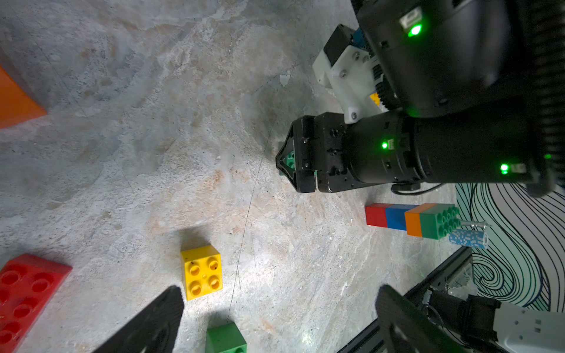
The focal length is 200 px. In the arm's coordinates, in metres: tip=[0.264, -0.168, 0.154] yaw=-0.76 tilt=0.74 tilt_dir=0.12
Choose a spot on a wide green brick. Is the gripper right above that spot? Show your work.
Wide green brick: pixel (224, 339)
Going straight down, the gripper lands at: (212, 238)
Offset right in the image ~ 0.010 m
Offset up in the image ~ -0.093 m
Image right, in the arm's axes = (cos(yaw), sin(yaw)) = (cos(-0.76), sin(-0.76)) = (0.725, -0.689)
Image up, in the arm's axes = (-sin(yaw), cos(yaw)) = (0.689, 0.725)
Move = offset right * image right + offset up * image up = 0.010 * (0.725, -0.689) + (-0.093) * (0.689, 0.725) = (-0.057, -0.074) m
New position = tip + move = (0.264, -0.168) + (-0.057, -0.074) = (0.207, -0.242) m
Length of the move = sqrt((-0.057)**2 + (-0.074)**2) = 0.093 m
Lined up (within 0.02 m)? 0.093 >= 0.02, so no
